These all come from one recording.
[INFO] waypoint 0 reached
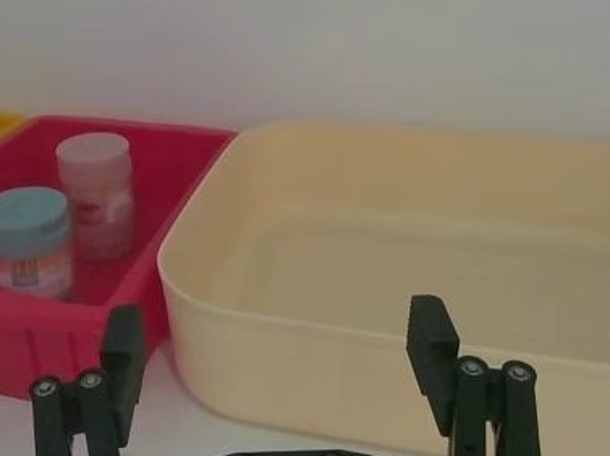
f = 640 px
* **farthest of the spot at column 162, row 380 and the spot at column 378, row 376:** The spot at column 162, row 380.
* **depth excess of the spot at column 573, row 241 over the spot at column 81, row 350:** 199mm.
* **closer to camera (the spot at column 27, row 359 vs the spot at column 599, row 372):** The spot at column 599, row 372.
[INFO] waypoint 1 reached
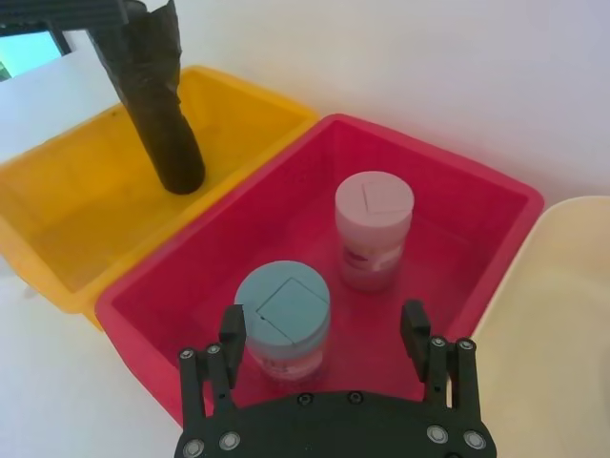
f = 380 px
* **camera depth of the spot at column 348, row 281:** 284mm.
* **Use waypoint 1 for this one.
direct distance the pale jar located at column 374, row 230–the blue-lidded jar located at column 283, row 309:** 75mm.
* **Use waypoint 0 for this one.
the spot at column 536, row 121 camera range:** 505mm.
